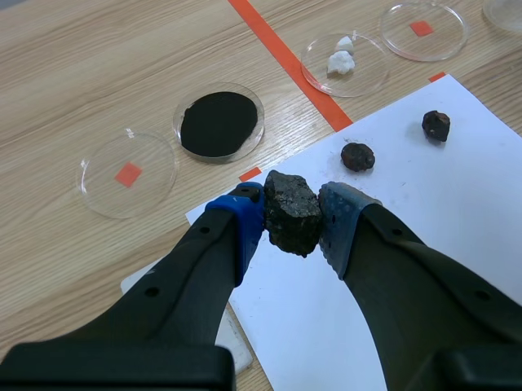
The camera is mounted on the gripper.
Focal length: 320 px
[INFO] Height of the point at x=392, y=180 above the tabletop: 0 mm
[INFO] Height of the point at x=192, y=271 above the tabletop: 171 mm
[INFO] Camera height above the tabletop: 255 mm
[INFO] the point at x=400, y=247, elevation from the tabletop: 161 mm
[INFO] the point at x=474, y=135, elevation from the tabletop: 0 mm
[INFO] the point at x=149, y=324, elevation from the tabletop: 183 mm
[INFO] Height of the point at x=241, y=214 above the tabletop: 147 mm
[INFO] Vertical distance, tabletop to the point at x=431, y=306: 168 mm
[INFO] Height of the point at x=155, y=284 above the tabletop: 175 mm
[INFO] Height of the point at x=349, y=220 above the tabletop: 142 mm
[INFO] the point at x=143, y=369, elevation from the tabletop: 201 mm
